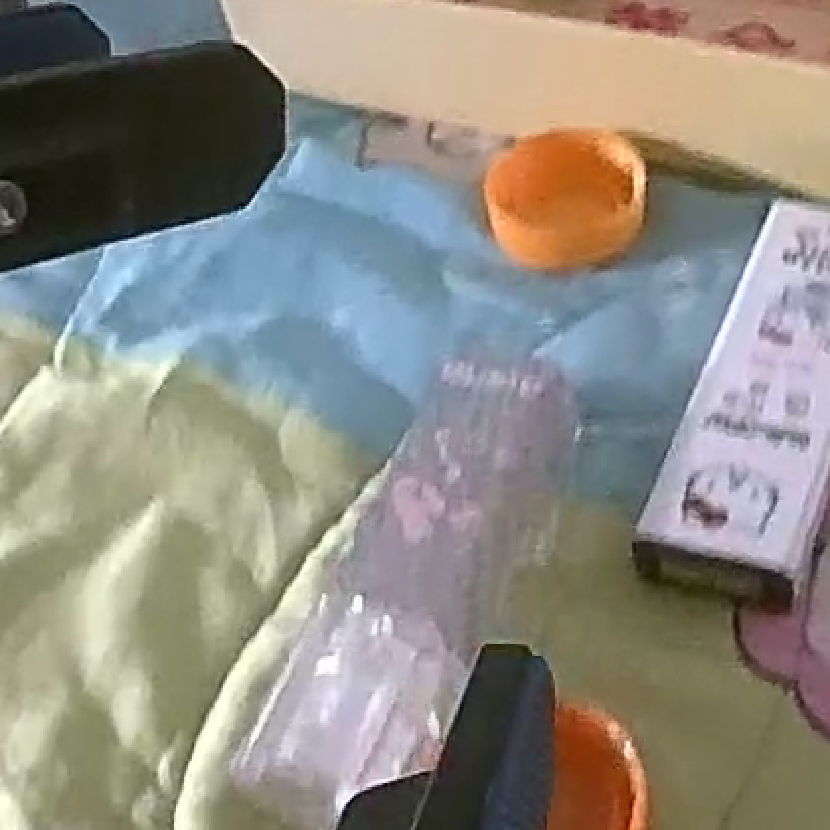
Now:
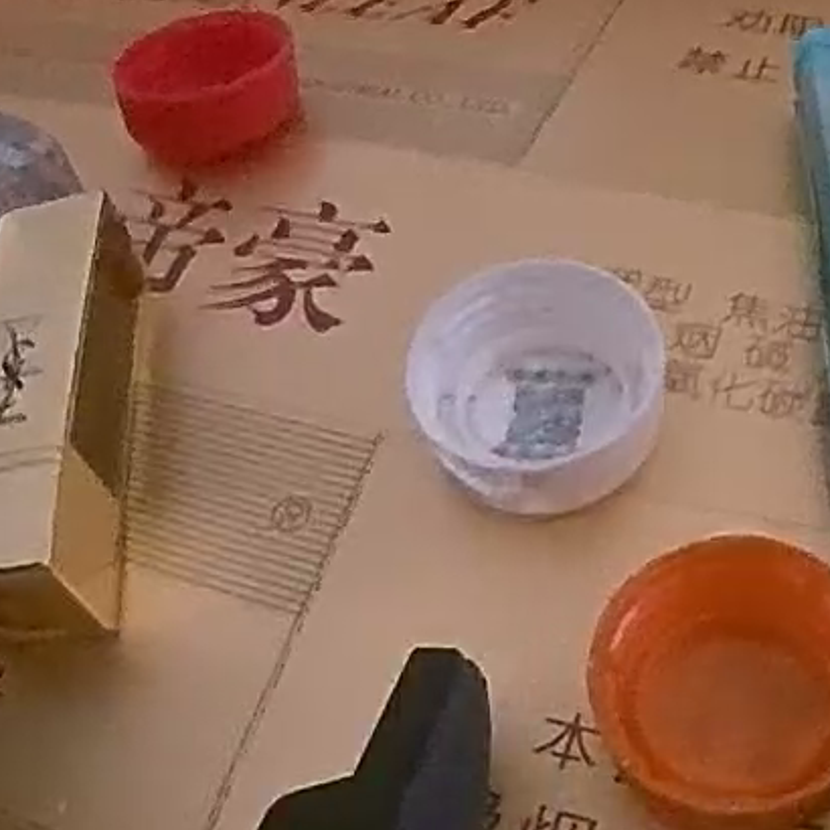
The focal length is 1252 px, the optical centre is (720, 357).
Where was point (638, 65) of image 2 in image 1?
out of view
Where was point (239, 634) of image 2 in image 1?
out of view
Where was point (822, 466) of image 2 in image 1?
out of view
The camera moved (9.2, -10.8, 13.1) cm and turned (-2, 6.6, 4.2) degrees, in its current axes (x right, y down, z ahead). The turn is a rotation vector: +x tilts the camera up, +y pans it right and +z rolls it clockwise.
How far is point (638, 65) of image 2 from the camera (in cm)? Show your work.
Match in image 1: out of view, so can't triangulate
Estimated depth ≈ 20.1 cm
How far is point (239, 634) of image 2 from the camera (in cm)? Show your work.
Match in image 1: out of view, so can't triangulate
Estimated depth ≈ 13.7 cm
